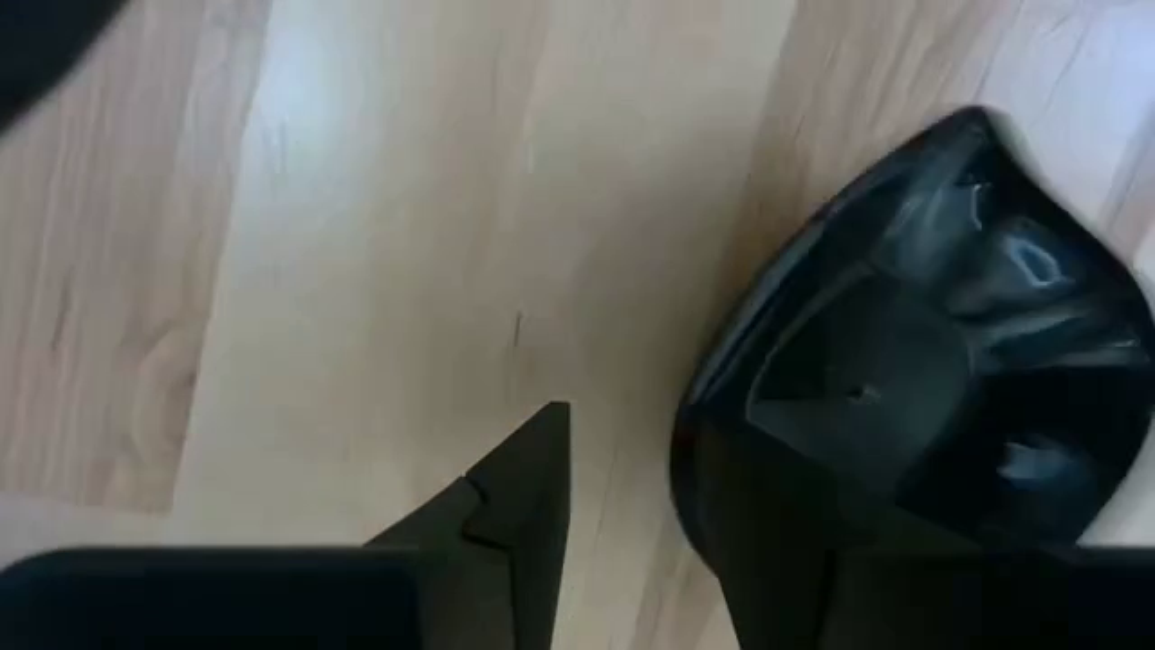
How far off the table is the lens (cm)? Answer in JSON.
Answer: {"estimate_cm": 11.5}
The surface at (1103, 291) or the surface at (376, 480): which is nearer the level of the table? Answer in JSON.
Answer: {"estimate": "surface at (376, 480)"}
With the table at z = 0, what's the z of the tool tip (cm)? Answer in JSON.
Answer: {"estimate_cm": 1.9}
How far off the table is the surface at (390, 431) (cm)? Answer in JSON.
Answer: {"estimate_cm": 0.0}
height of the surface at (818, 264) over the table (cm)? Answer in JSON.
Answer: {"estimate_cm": 1.7}
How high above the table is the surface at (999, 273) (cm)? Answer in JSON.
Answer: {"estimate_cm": 2.3}
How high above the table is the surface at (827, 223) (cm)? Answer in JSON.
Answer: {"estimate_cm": 1.5}
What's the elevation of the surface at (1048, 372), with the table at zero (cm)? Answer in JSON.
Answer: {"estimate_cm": 2.7}
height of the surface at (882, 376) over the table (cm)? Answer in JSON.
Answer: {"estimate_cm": 2.2}
